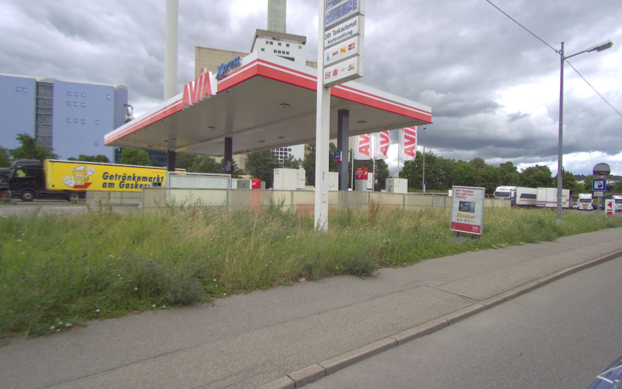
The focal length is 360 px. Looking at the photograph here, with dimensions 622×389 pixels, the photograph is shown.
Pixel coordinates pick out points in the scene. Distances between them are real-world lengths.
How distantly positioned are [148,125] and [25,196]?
868 inches

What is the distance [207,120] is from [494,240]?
15046 mm

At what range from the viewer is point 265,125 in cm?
2012

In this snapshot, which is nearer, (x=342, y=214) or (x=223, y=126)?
(x=342, y=214)

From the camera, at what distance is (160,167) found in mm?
42718

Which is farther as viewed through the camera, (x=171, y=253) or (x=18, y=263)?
(x=171, y=253)

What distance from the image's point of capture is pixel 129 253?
5.13 metres

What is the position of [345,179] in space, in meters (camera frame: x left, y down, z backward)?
(-1.49, -0.61, -15.63)

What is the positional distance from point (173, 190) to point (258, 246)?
5066 millimetres

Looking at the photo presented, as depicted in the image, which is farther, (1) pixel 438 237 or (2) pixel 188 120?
(2) pixel 188 120

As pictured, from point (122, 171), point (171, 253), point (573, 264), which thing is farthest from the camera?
point (122, 171)

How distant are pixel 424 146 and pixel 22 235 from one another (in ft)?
117

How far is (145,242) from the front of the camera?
6014 millimetres

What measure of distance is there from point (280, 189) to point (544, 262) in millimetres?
7848

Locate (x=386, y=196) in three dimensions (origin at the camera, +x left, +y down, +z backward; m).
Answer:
(-3.36, 0.09, -16.29)

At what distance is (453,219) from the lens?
10586mm

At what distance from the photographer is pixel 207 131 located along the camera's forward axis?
898 inches

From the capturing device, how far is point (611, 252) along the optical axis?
33.1 ft

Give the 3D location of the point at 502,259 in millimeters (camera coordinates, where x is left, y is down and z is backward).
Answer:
(-4355, 1408, -8227)

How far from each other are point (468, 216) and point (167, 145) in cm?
2560

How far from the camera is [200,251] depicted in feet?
18.3

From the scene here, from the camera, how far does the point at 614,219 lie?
1939 cm

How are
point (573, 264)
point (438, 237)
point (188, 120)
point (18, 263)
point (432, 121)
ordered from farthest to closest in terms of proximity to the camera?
1. point (188, 120)
2. point (432, 121)
3. point (438, 237)
4. point (573, 264)
5. point (18, 263)
